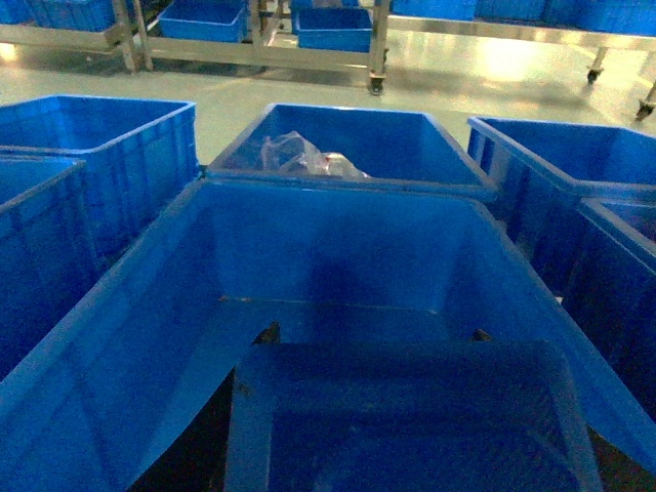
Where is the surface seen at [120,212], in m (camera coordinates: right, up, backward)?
(-0.324, 0.064, -0.613)

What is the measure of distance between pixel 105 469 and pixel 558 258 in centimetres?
53.6

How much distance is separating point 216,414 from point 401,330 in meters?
0.443

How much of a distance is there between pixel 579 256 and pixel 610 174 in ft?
1.796

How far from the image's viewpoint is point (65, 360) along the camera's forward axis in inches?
8.83

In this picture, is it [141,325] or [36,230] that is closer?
[141,325]

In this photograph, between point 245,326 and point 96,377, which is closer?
point 96,377

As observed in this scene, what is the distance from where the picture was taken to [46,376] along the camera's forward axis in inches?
8.28

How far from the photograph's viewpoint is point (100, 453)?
0.264 metres

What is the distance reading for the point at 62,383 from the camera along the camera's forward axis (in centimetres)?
22.3

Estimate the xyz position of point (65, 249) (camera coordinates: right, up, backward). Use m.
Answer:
(-0.312, 0.006, -0.468)

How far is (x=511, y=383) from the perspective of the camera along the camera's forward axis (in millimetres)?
64

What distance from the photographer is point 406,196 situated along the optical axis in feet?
1.526

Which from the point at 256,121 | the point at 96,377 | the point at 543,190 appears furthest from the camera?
the point at 256,121

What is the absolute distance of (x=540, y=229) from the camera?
575 mm

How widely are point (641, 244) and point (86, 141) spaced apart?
1.025 metres

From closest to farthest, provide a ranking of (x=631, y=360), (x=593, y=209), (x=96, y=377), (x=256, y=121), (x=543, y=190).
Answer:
1. (x=96, y=377)
2. (x=631, y=360)
3. (x=593, y=209)
4. (x=543, y=190)
5. (x=256, y=121)

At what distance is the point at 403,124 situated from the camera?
35.14 inches

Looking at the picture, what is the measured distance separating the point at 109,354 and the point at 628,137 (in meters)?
1.017

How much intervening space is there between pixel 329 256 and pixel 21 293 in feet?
1.047

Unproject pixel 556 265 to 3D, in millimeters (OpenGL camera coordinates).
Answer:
(290, -15, -544)

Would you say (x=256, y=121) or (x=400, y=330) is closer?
(x=400, y=330)

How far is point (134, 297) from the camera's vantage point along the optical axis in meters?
0.302
